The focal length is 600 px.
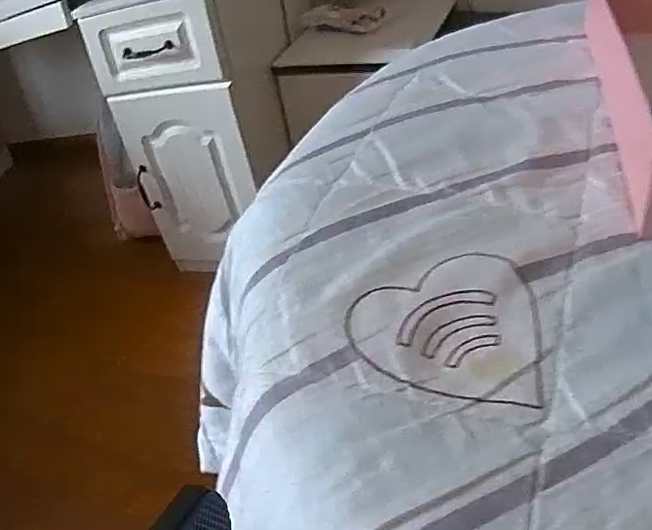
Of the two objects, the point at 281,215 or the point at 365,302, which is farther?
the point at 281,215

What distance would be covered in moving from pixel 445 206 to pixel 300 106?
103.9 centimetres

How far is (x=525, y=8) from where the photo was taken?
4.170 ft

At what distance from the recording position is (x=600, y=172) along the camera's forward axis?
0.241 metres

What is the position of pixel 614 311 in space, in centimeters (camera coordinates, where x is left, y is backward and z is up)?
(-9.4, -18.1, -1.4)

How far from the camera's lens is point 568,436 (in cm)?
15.2

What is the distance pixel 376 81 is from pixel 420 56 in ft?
0.132

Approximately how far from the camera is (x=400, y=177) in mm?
259

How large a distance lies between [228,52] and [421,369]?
0.964m

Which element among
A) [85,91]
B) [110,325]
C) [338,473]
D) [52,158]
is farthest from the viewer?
[52,158]

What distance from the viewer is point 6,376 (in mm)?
1333

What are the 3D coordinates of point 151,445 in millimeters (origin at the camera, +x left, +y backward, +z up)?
(353, -1108, -336)

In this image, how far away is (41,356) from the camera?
1356mm

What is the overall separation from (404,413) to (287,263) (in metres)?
0.087

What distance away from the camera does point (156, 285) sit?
1443 millimetres

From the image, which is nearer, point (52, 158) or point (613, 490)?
point (613, 490)

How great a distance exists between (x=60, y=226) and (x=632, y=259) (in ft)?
5.950

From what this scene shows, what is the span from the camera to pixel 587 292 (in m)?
0.189

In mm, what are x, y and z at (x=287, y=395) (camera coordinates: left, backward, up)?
(13, -194, -42)

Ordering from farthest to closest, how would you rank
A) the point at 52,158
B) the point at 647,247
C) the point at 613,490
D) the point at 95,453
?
the point at 52,158 > the point at 95,453 > the point at 647,247 > the point at 613,490

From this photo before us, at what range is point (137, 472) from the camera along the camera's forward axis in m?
1.069

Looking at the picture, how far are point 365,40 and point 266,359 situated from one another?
1.067 metres

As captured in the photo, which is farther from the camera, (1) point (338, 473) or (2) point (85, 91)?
(2) point (85, 91)
